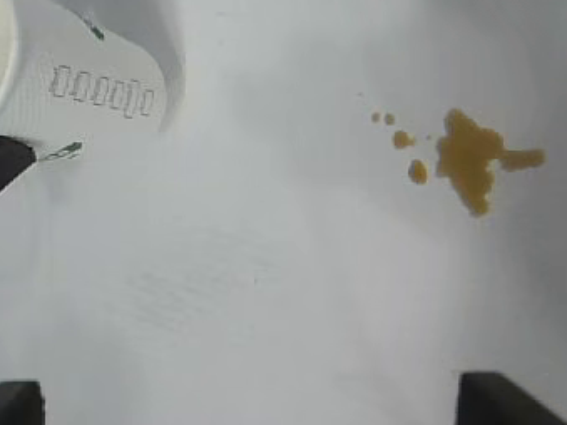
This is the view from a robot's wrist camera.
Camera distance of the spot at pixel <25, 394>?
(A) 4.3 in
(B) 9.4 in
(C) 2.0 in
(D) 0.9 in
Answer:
(A)
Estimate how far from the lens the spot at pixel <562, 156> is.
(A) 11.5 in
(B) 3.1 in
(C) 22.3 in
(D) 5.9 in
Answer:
(A)
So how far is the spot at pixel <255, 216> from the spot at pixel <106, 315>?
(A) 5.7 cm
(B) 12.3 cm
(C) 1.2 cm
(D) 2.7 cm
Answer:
(B)
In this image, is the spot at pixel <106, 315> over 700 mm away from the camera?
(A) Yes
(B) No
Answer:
(B)
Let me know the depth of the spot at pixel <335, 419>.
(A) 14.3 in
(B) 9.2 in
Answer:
(A)
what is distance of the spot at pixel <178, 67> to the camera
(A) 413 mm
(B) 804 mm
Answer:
(A)
